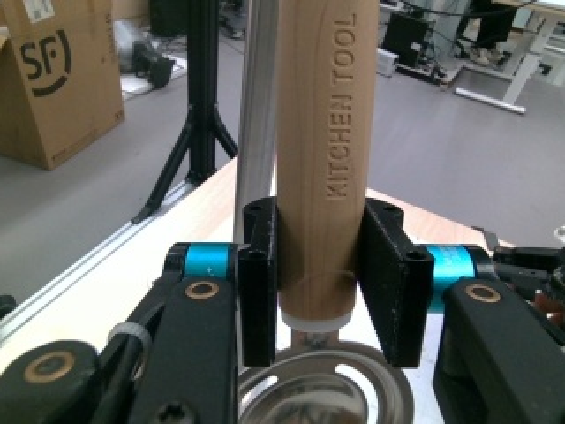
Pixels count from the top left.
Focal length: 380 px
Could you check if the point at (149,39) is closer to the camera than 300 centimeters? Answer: Yes
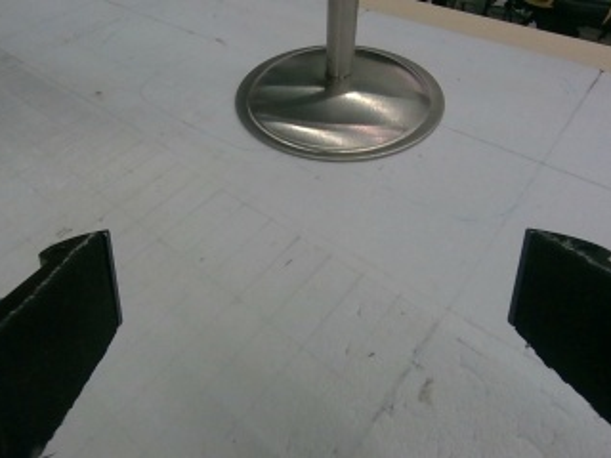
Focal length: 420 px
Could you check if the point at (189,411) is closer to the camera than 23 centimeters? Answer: Yes
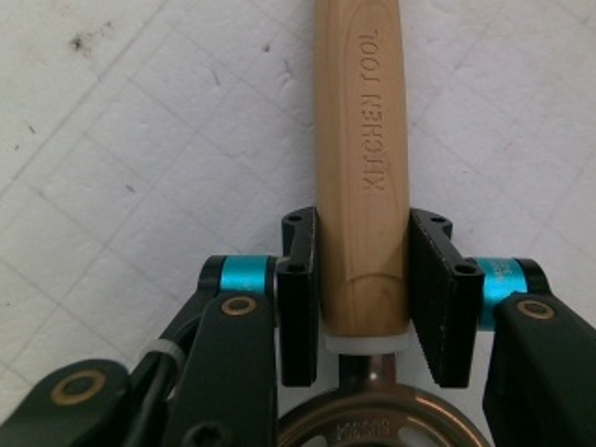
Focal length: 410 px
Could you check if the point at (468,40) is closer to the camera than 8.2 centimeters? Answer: No
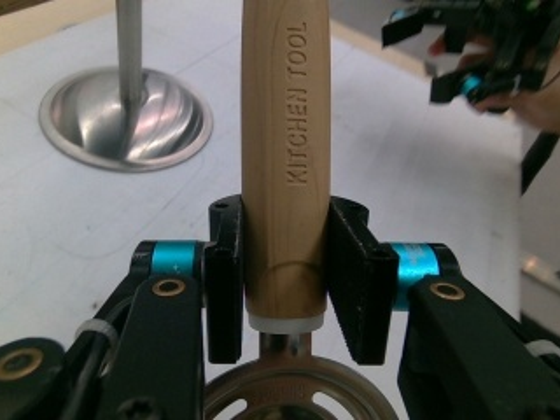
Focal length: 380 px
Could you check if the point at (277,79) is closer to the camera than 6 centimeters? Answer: No
